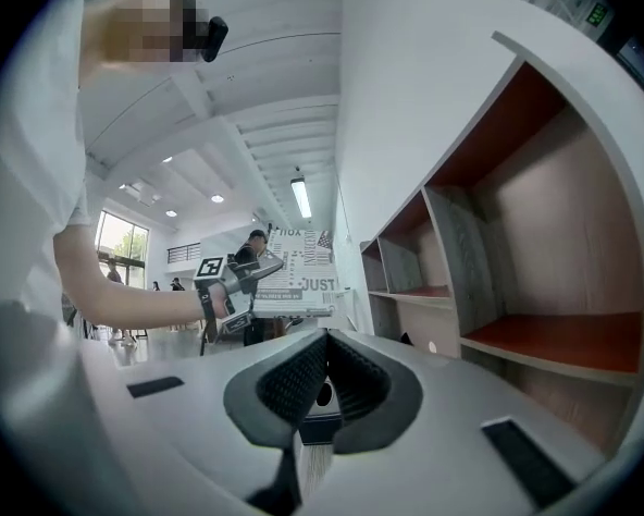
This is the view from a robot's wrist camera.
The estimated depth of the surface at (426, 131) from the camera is 36.3 centimeters.
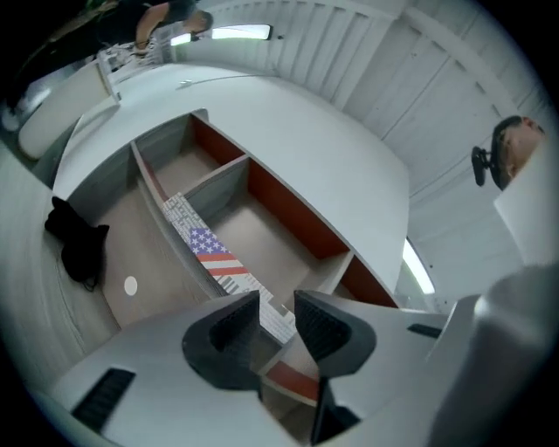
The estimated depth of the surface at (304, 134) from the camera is 67.2 centimeters.
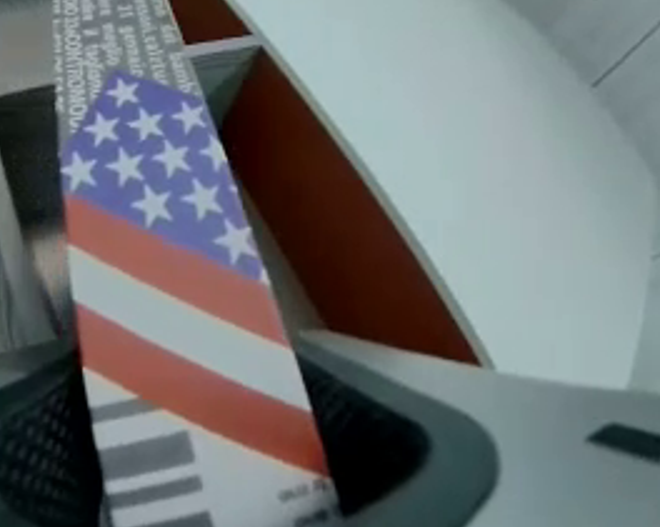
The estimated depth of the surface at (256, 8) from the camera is 52.3 centimeters.
